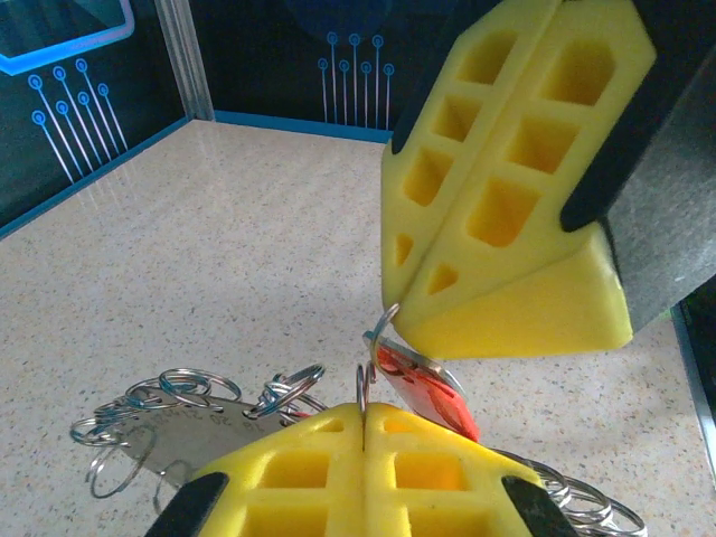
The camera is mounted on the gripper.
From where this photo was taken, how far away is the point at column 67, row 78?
0.586 m
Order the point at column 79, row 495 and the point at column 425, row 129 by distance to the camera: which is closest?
the point at column 425, row 129
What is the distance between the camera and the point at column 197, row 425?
0.135 m
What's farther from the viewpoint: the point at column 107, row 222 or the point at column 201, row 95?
the point at column 201, row 95
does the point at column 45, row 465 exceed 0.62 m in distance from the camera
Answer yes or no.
no
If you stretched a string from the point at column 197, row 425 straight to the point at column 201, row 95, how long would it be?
0.783 m
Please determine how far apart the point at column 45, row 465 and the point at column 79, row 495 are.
0.039 m
